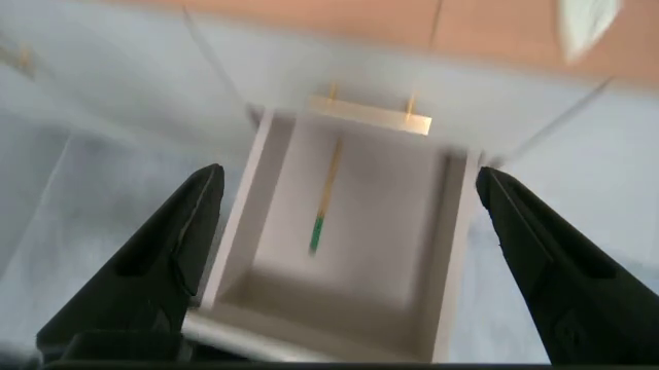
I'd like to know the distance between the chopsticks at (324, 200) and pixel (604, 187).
0.406 metres.
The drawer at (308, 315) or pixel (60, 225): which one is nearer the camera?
The drawer at (308, 315).
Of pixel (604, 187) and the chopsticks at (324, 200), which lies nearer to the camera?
Pixel (604, 187).
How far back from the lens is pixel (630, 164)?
0.329 metres.
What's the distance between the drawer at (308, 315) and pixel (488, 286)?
0.546 metres.
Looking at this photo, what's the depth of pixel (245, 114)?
0.442 metres.
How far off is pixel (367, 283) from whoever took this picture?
0.582 metres.
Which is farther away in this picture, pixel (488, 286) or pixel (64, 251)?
Pixel (64, 251).
